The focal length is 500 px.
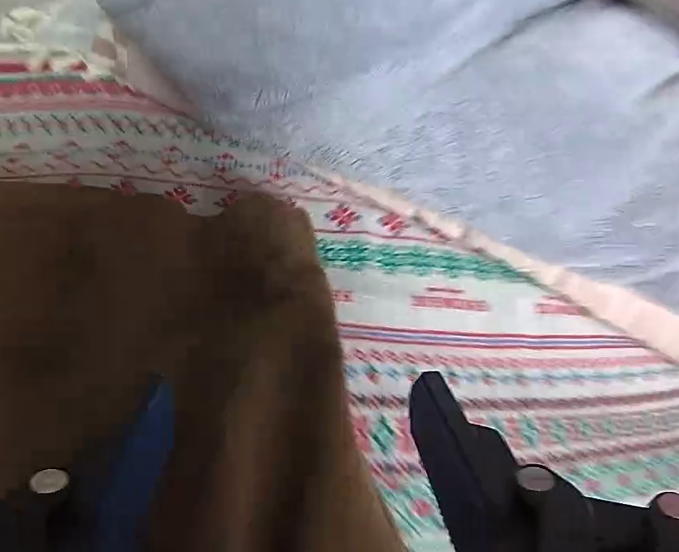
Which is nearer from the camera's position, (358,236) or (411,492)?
(411,492)

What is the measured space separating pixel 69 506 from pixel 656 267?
0.297m

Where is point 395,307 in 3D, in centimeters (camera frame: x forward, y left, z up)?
(25.4, -2.9, -1.6)

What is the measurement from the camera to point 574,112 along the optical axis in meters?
0.216

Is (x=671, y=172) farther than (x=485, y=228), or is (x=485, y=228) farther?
(x=485, y=228)

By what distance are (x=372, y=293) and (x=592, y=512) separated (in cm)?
19.3

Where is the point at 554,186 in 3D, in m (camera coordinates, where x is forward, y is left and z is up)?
(0.242, -0.113, 0.045)

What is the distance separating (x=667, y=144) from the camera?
0.207 meters

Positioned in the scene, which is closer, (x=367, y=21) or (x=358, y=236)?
(x=367, y=21)

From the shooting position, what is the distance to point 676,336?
0.888 feet

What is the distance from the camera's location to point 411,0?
7.84 inches

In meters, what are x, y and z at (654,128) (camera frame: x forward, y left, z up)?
(0.206, -0.159, 0.071)

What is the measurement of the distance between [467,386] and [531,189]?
0.348ft

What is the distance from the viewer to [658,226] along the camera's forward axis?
0.231 metres

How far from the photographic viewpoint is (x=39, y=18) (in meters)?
0.314

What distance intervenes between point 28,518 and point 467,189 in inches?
9.64

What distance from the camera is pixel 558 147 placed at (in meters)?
0.228

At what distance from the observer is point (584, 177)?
0.764ft

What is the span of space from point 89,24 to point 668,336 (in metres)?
0.478

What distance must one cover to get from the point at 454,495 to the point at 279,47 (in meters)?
0.205

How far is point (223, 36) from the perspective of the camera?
21.4 cm
